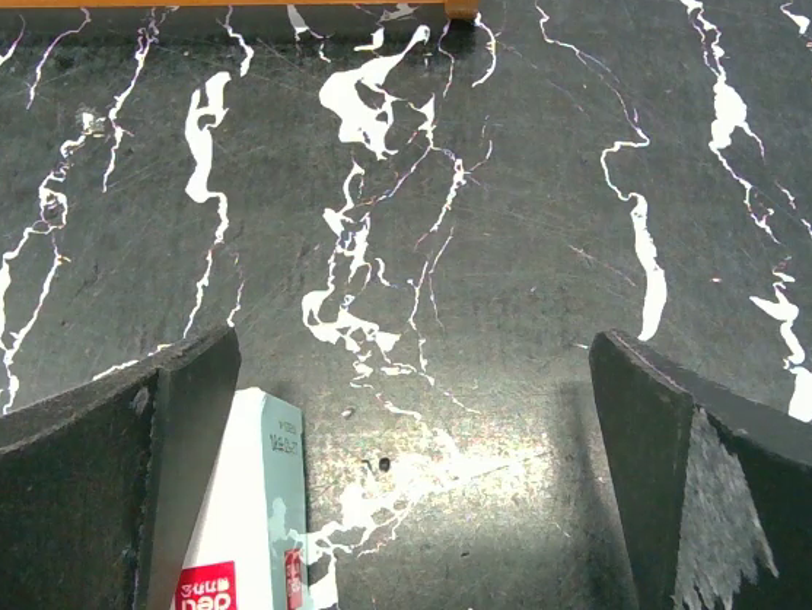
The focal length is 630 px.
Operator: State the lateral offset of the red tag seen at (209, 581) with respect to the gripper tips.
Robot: Left: 42 millimeters
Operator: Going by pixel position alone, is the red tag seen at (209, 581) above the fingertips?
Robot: No
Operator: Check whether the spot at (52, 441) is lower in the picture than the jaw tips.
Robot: Yes
